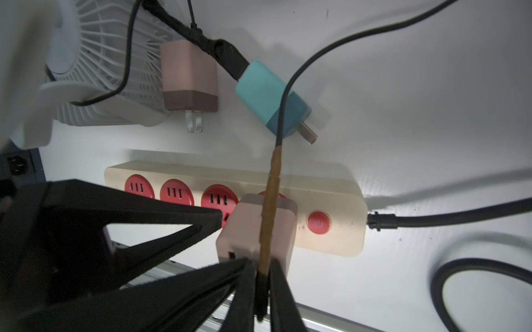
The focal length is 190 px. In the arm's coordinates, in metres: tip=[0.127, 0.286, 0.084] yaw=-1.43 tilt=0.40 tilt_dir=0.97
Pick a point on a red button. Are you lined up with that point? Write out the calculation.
Red button: pixel (318, 223)
Where the gripper would land: (262, 269)
Error right in the image ≈ 0.027 m
Error up in the image ≈ 0.002 m
Image right, in the arm's axes = (cos(yaw), sin(yaw)) = (cos(-1.43), sin(-1.43)) = (0.140, -0.990)
Image up, in the arm's axes = (-sin(yaw), cos(yaw)) = (0.990, 0.140)
Move = error right × image right + error up × image up = 0.027 × (0.140, -0.990) + 0.002 × (0.990, 0.140) = (0.006, -0.026) m
Target = tip + move = (0.127, 0.286) + (0.006, -0.026) = (0.133, 0.260) m
Length of the move = √(0.006² + (-0.026)²) = 0.027 m
Lined up (within 0.02 m)? 0.027 ≥ 0.02, so no
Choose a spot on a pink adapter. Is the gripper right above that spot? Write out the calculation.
Pink adapter: pixel (244, 230)
Where the gripper would land: (262, 269)
Error right in the image ≈ -0.013 m
Error up in the image ≈ 0.014 m
Image right, in the arm's axes = (cos(yaw), sin(yaw)) = (cos(-1.43), sin(-1.43)) = (0.140, -0.990)
Image up, in the arm's axes = (-sin(yaw), cos(yaw)) = (0.990, 0.140)
Move = error right × image right + error up × image up = -0.013 × (0.140, -0.990) + 0.014 × (0.990, 0.140) = (0.012, 0.015) m
Target = tip + move = (0.127, 0.286) + (0.012, 0.015) = (0.139, 0.301) m
Length of the move = √(0.012² + 0.015²) = 0.019 m
Lined up (within 0.02 m)? 0.019 < 0.02, so yes
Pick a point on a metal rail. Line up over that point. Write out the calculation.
Metal rail: pixel (331, 320)
Where the gripper would land: (262, 269)
Error right in the image ≈ 0.045 m
Error up in the image ≈ -0.109 m
Image right, in the arm's axes = (cos(yaw), sin(yaw)) = (cos(-1.43), sin(-1.43)) = (0.140, -0.990)
Image up, in the arm's axes = (-sin(yaw), cos(yaw)) = (0.990, 0.140)
Move = error right × image right + error up × image up = 0.045 × (0.140, -0.990) + (-0.109) × (0.990, 0.140) = (-0.102, -0.060) m
Target = tip + move = (0.127, 0.286) + (-0.102, -0.060) = (0.025, 0.226) m
Length of the move = √((-0.102)² + (-0.060)²) = 0.118 m
Lined up already (within 0.02 m)? 0.118 ≥ 0.02, so no
